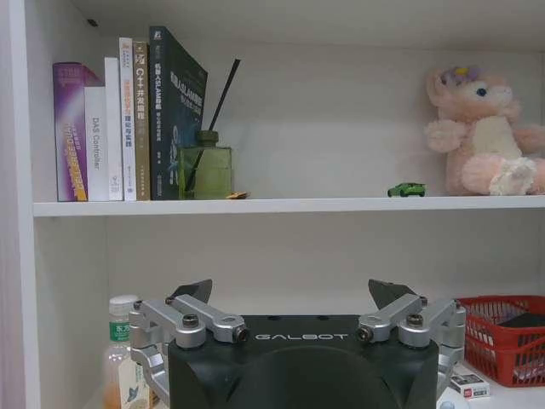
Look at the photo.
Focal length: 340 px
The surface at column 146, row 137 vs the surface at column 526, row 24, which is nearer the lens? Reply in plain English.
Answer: In this photo, of the surface at column 146, row 137 and the surface at column 526, row 24, the one closer to the camera is the surface at column 146, row 137.
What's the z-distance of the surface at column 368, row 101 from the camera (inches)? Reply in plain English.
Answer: The depth at the surface at column 368, row 101 is 28.2 inches.
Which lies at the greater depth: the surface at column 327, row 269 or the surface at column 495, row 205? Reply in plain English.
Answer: Between the surface at column 327, row 269 and the surface at column 495, row 205, the more distant from the lens is the surface at column 327, row 269.
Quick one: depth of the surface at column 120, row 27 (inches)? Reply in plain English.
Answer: The distance between the camera and the surface at column 120, row 27 comes out to 24.5 inches.
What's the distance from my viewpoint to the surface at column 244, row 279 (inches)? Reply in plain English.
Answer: The z-distance from the camera to the surface at column 244, row 279 is 27.7 inches.
